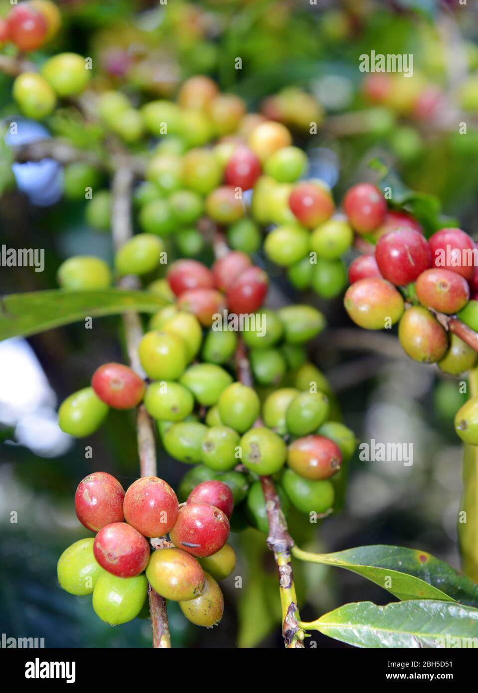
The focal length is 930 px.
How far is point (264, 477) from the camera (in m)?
0.263
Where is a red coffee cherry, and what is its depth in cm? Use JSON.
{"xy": [200, 529], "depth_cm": 22.3}
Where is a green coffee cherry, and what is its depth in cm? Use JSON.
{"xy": [82, 413], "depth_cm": 27.7}
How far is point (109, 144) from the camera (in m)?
0.371
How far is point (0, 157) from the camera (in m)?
0.328
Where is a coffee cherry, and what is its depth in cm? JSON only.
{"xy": [78, 568], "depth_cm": 23.0}
